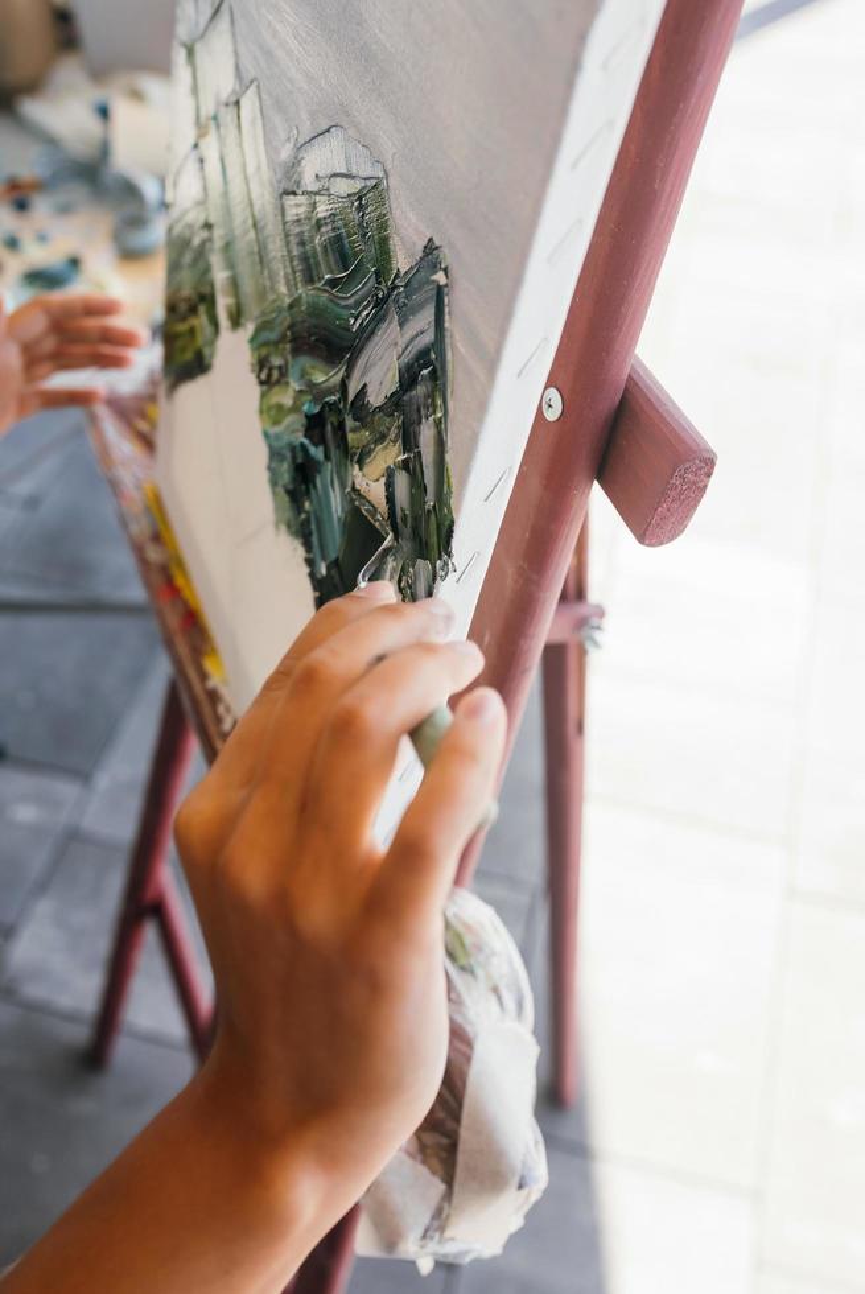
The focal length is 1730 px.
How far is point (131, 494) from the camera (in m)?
1.561
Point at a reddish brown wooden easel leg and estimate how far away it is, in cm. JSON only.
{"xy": [567, 821], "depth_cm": 151.3}
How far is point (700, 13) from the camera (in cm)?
79.6
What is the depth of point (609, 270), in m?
0.871
